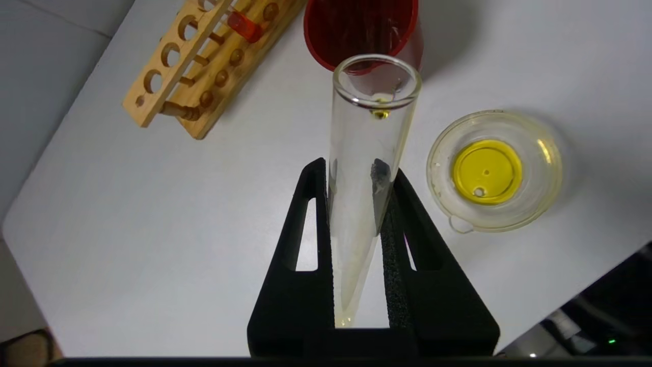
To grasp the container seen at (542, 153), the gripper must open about 10.2 cm.
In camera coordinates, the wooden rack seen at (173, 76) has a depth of 29.1 cm.
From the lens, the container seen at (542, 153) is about 25.4 cm away.
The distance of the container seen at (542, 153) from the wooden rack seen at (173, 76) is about 31.4 cm.
